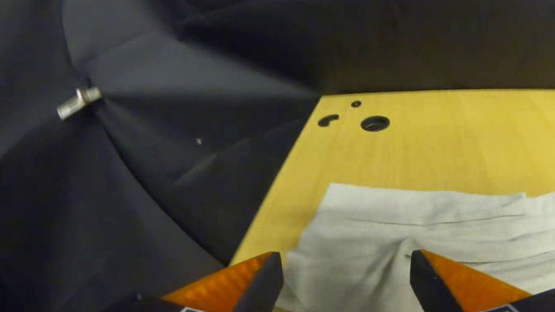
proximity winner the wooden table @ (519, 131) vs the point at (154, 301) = the point at (154, 301)
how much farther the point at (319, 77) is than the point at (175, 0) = 6 in
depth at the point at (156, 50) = 19 in
